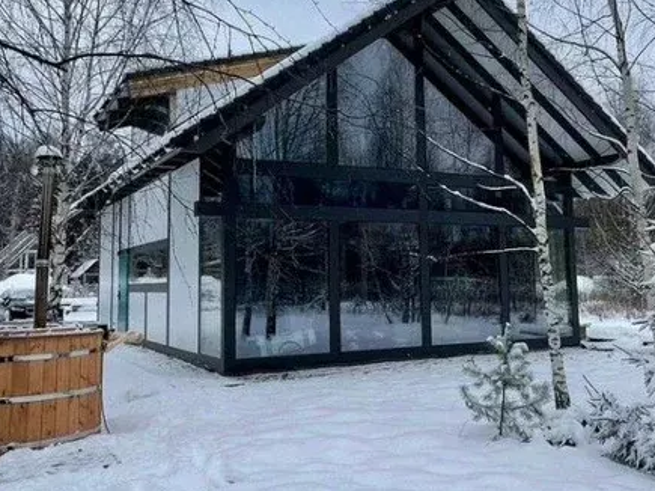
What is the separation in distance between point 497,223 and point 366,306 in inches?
110

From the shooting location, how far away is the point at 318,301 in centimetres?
1101

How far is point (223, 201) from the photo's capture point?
1015 centimetres

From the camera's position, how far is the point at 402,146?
37.9 ft

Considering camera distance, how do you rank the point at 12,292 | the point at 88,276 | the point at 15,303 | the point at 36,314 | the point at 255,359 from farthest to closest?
the point at 88,276
the point at 12,292
the point at 15,303
the point at 255,359
the point at 36,314

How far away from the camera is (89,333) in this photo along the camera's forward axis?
7.10m

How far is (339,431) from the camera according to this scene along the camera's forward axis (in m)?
6.88

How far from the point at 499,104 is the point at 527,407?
7.30 m

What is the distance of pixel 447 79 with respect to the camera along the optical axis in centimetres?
1211

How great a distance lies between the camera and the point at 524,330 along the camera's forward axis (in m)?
12.9

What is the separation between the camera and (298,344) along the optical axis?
35.7ft

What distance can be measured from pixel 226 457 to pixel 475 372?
2.03 m

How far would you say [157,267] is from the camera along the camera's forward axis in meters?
13.1

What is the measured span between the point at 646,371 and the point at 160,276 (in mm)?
8988

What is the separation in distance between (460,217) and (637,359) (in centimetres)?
661

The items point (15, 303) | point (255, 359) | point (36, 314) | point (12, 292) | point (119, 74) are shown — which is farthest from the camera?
point (12, 292)

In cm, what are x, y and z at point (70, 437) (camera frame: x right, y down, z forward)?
(-222, 160, 698)

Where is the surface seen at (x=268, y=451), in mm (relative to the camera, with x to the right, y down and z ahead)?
(-454, 1547, 6286)

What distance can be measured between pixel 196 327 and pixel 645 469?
7.27 meters

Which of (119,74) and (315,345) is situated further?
(315,345)

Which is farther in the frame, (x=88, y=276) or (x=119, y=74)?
(x=88, y=276)

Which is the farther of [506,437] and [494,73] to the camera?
[494,73]

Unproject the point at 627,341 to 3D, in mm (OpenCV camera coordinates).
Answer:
(5644, 1720, 14868)
